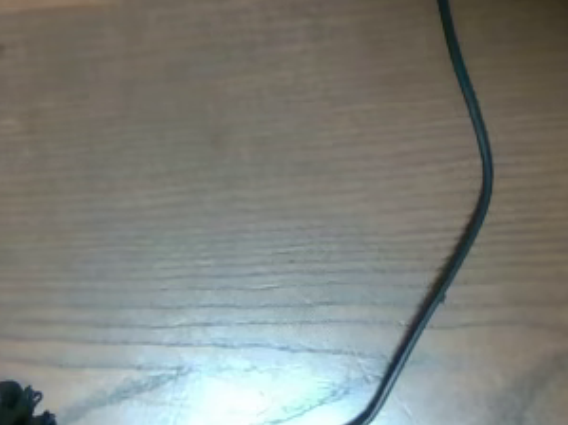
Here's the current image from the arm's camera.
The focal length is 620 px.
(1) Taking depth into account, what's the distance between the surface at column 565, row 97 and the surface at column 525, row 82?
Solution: 20 millimeters
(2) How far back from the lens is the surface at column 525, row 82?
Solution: 278 millimeters
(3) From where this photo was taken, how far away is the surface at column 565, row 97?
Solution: 277 millimeters
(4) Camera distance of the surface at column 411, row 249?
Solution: 288 millimeters
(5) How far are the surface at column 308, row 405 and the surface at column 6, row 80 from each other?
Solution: 213 millimeters
